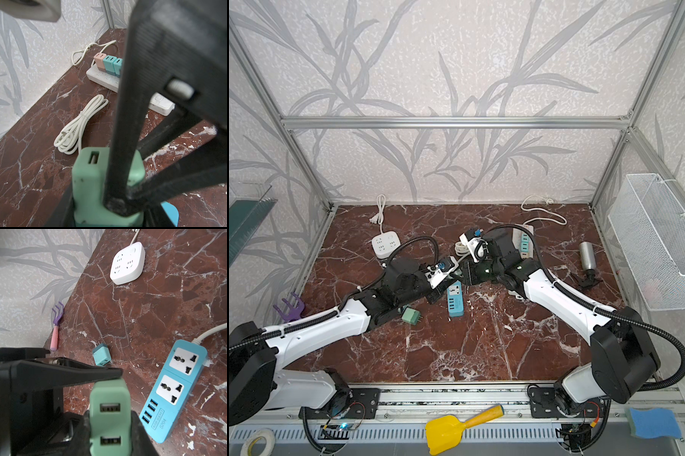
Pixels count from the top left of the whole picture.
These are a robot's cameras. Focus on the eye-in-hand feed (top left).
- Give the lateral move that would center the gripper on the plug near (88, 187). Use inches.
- 0.5 inches to the left
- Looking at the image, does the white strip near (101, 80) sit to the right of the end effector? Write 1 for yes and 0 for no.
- 0
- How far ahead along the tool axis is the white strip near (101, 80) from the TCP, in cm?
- 33.8 centimetres
